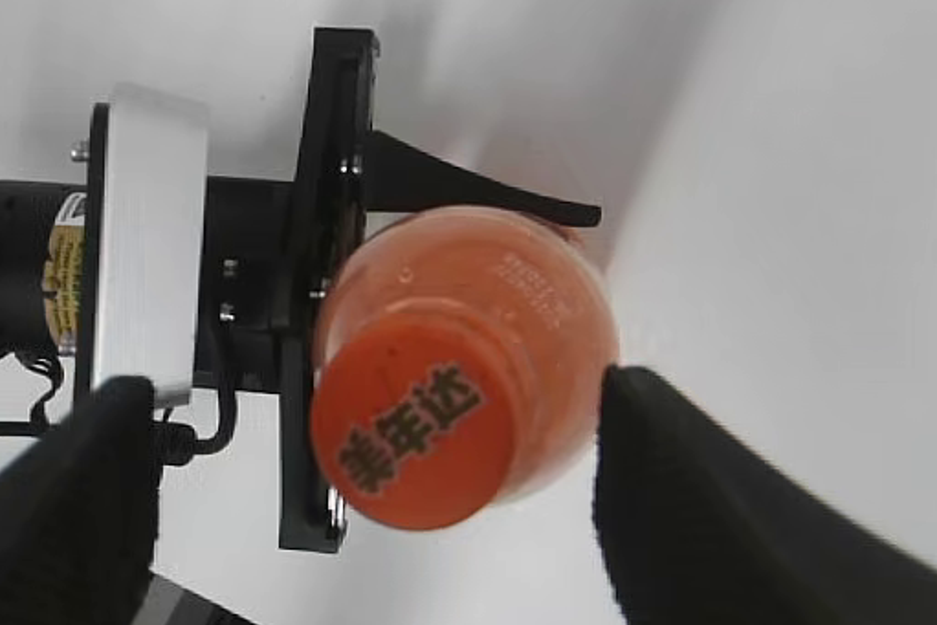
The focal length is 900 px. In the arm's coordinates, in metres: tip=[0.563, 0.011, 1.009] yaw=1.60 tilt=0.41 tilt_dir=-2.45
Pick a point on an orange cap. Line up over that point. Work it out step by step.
Orange cap: at (413, 431)
Where the gripper would land: (380, 437)
Error right in the image ~ 0.004 m
Error up in the image ~ 0.001 m
Image right, in the arm's axes = (cos(yaw), sin(yaw)) = (cos(1.60), sin(1.60)) = (-0.029, 1.000)
Image up, in the arm's axes = (-sin(yaw), cos(yaw)) = (-1.000, -0.029)
Move = error right * image right + error up * image up = 0.004 * (-0.029, 1.000) + 0.001 * (-1.000, -0.029) = (-0.001, 0.004) m
Goal = tip + move = (0.563, 0.011) + (-0.001, 0.004) = (0.562, 0.015) m
Length of the move = sqrt((-0.001)**2 + 0.004**2) = 0.004 m
Lined up to begin with (within 0.02 m)? 0.004 < 0.02, so yes
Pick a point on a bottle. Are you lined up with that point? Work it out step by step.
Bottle: at (466, 347)
Where the gripper would land: (380, 437)
Error right in the image ~ 0.010 m
Error up in the image ~ 0.012 m
Image right, in the arm's axes = (cos(yaw), sin(yaw)) = (cos(1.60), sin(1.60)) = (-0.029, 1.000)
Image up, in the arm's axes = (-sin(yaw), cos(yaw)) = (-1.000, -0.029)
Move = error right * image right + error up * image up = 0.010 * (-0.029, 1.000) + 0.012 * (-1.000, -0.029) = (-0.012, 0.010) m
Goal = tip + move = (0.563, 0.011) + (-0.012, 0.010) = (0.551, 0.021) m
Length of the move = sqrt((-0.012)**2 + 0.010**2) = 0.016 m
Lined up (within 0.02 m)? 0.016 < 0.02, so yes
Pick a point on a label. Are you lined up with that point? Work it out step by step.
Label: at (63, 266)
Where the gripper would land: (380, 437)
Error right in the image ~ -0.125 m
Error up in the image ~ 0.006 m
Image right, in the arm's axes = (cos(yaw), sin(yaw)) = (cos(1.60), sin(1.60)) = (-0.029, 1.000)
Image up, in the arm's axes = (-sin(yaw), cos(yaw)) = (-1.000, -0.029)
Move = error right * image right + error up * image up = -0.125 * (-0.029, 1.000) + 0.006 * (-1.000, -0.029) = (-0.002, -0.125) m
Goal = tip + move = (0.563, 0.011) + (-0.002, -0.125) = (0.561, -0.114) m
Length of the move = sqrt((-0.002)**2 + (-0.125)**2) = 0.125 m
Lined up (within 0.02 m)? 0.125 >= 0.02, so no
